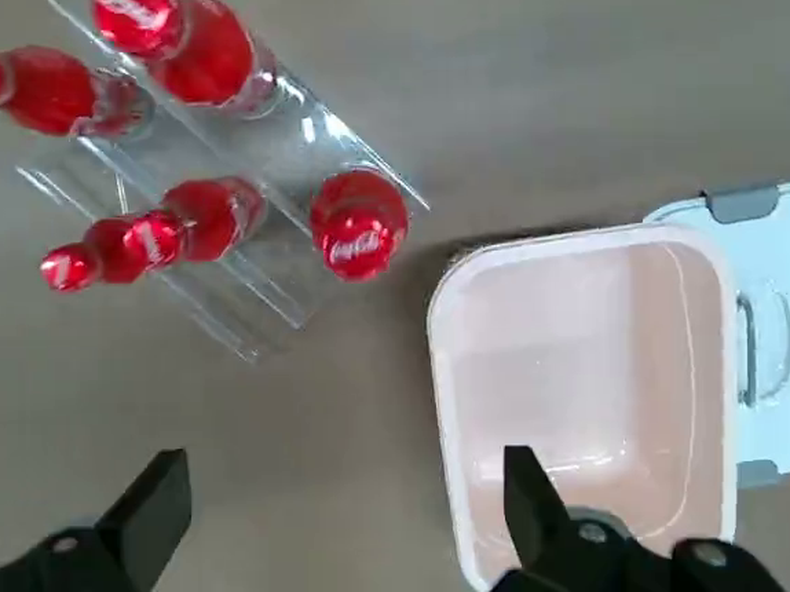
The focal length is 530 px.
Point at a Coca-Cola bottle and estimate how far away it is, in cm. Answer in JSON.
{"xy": [190, 40], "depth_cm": 21.1}
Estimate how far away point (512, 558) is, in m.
0.500
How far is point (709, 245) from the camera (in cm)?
39.7
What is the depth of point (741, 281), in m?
0.539
